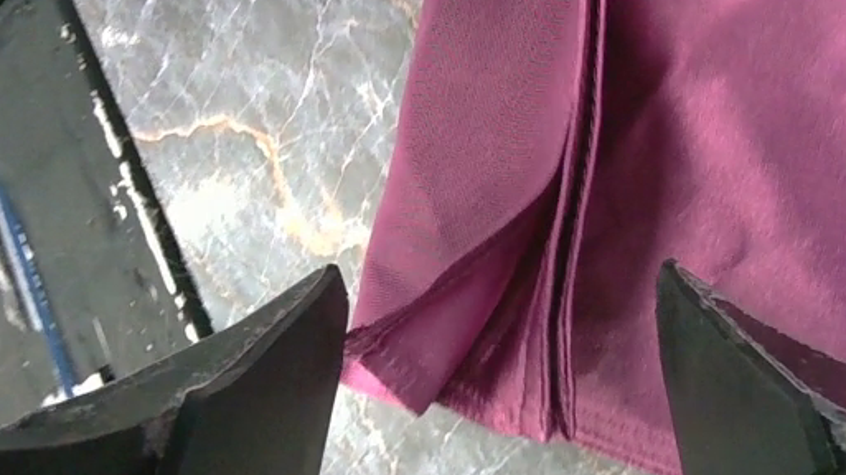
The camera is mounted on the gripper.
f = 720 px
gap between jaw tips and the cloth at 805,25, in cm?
About 9.1 centimetres from the cloth at 805,25.
